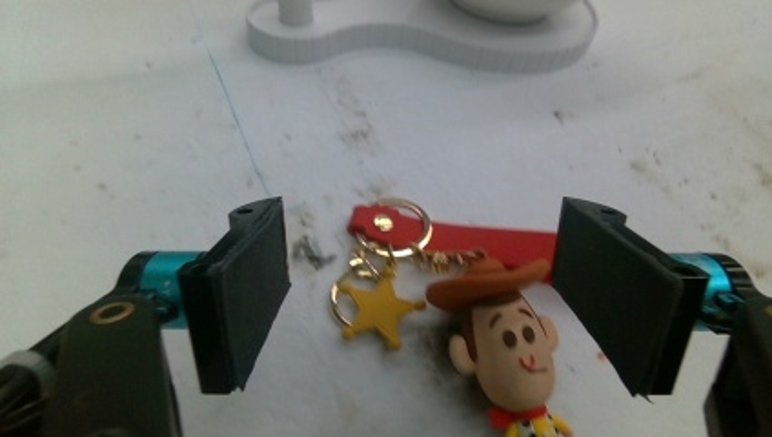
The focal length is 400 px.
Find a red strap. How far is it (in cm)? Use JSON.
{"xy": [516, 246], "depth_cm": 15.7}
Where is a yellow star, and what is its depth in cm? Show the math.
Position in the image: (385, 308)
Endpoints: (380, 274), (386, 343)
Size in the image = √((386 - 380)² + (343 - 274)²) = 69 px
Real size ≈ 2.6 cm
Distance from the camera = focal length · real size / size in the image = 400 · 2.6 / 69 = 15.1 cm
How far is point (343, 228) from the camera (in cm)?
16.3
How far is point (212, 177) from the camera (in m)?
0.17
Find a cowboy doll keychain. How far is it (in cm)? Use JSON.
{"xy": [505, 341], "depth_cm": 12.0}
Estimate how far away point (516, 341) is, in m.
0.12
